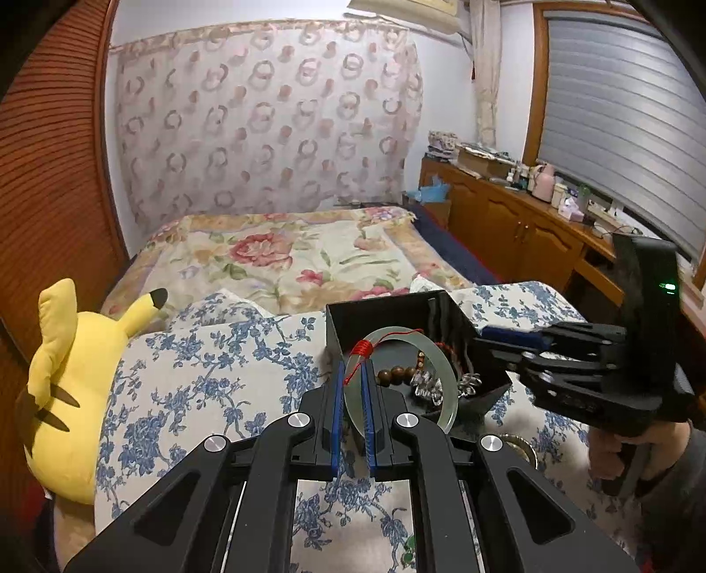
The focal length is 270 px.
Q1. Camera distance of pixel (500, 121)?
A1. Somewhere near 157.2 cm.

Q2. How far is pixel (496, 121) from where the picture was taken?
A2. Maybe 159.8 cm.

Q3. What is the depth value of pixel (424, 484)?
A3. Pixel (424, 484) sits about 5.4 cm away.

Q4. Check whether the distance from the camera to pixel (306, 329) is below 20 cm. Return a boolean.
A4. false

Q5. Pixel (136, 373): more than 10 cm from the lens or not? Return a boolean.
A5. true

